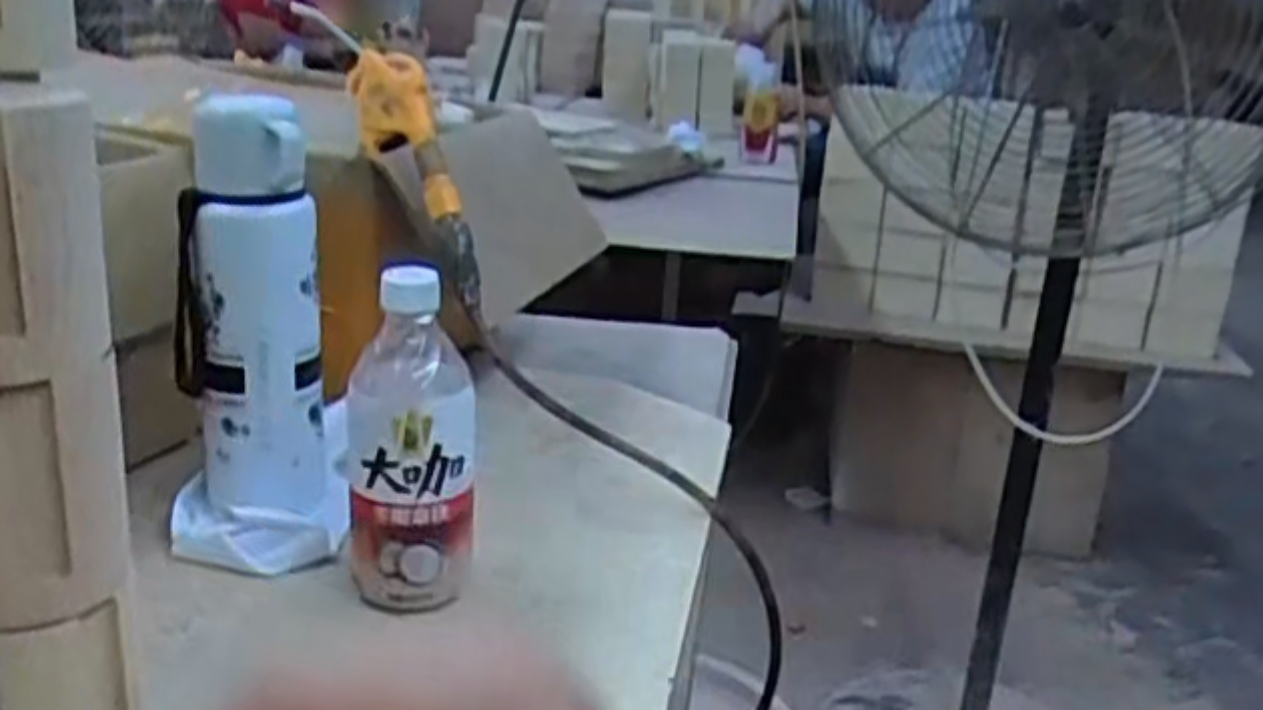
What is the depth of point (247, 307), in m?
0.669
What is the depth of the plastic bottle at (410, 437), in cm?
64.7
